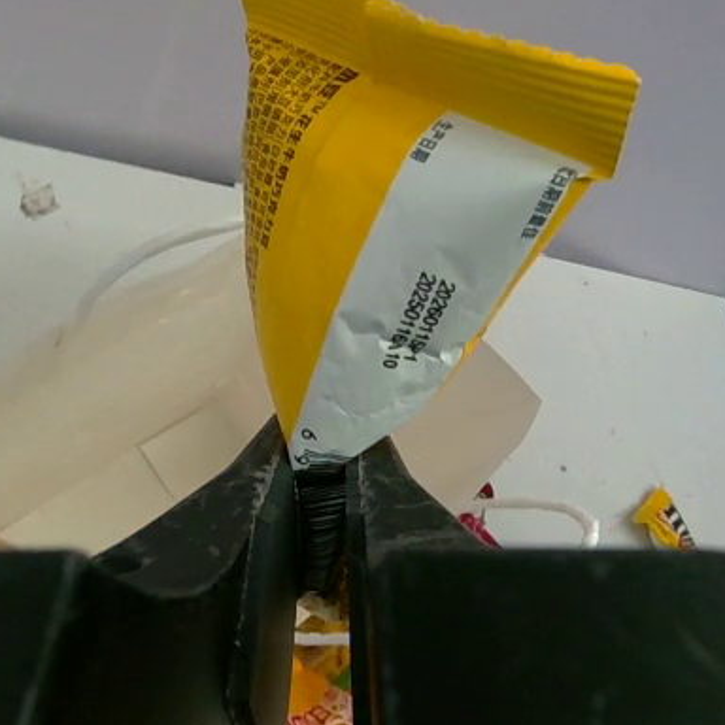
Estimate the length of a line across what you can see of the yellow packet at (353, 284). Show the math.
Actual span ≈ 6.6 cm
Edge pixels: (294, 460), (441, 26)
Span in the image = √((441 − 294)² + (460 − 26)²) = 458 px
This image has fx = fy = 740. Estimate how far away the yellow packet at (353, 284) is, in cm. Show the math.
Distance from the camera = focal length × actual span ÷ span in the image = 740 × 6.6 ÷ 458 = 10.7 cm
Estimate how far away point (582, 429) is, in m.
0.665
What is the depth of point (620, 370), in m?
0.717
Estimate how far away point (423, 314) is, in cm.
10.6
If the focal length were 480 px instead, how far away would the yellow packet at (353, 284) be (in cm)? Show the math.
Distance from the camera = focal length × actual span ÷ span in the image = 480 × 6.6 ÷ 458 = 6.9 cm
